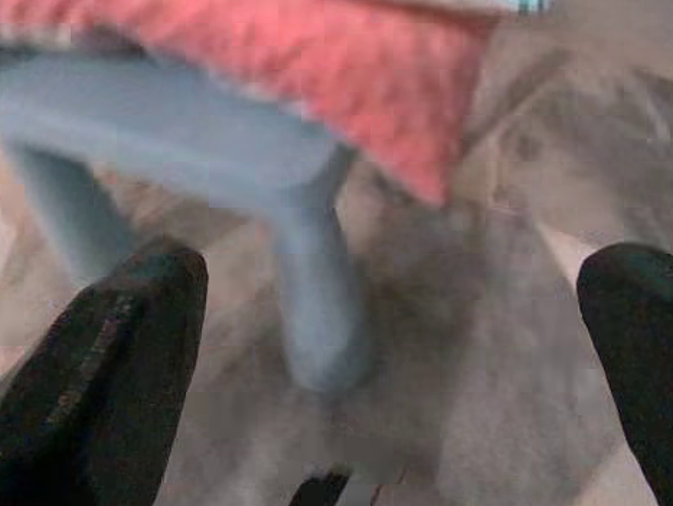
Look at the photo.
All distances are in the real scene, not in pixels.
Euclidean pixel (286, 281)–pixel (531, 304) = 29.5 cm
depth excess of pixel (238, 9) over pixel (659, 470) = 22.8 cm
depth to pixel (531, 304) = 61.5 cm
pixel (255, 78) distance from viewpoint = 32.6 cm
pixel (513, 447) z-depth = 54.5 cm
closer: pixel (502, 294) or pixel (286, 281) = pixel (286, 281)
